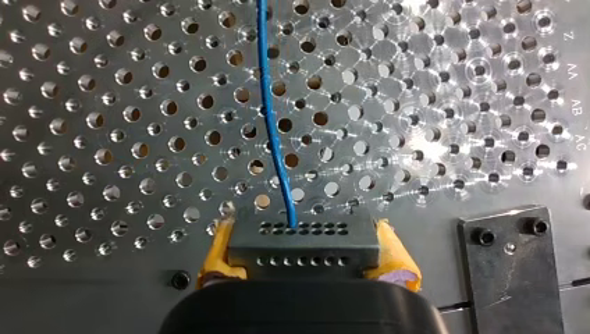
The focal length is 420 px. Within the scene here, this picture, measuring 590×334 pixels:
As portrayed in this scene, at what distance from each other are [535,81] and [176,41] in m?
0.198

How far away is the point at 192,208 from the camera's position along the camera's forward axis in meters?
0.233

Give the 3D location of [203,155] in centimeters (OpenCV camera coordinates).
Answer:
(-5.2, -1.3, 23.2)

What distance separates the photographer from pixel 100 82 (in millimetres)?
225

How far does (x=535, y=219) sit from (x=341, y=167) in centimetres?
11.1

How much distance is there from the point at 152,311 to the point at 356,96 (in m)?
0.166

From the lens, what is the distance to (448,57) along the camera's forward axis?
230 millimetres

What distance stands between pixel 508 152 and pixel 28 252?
273 mm

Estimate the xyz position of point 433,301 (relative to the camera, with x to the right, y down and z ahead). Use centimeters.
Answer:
(7.9, 7.1, 24.2)

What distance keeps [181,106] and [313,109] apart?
72mm

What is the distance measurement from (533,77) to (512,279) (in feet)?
0.372

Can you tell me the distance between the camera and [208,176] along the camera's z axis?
9.10 inches

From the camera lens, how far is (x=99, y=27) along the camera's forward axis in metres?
0.222

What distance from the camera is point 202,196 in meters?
0.233

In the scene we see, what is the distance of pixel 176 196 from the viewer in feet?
0.760

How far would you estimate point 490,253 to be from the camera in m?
0.236

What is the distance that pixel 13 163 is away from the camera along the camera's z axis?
22.7 centimetres

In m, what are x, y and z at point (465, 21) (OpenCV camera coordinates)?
(0.092, -0.085, 0.229)
